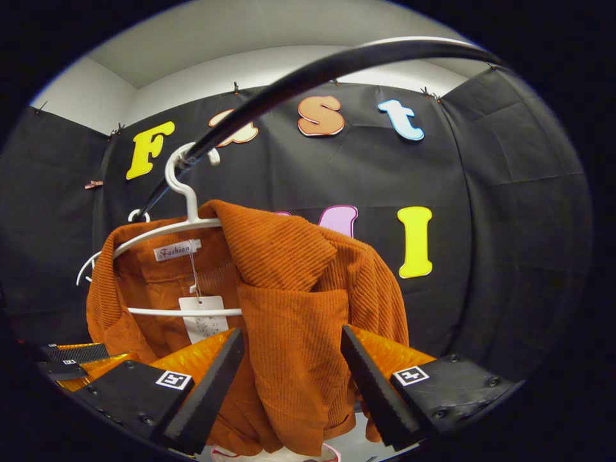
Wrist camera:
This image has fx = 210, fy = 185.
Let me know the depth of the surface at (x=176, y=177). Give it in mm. 164
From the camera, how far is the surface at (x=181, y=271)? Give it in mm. 174
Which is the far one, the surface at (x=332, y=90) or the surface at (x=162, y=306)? surface at (x=332, y=90)
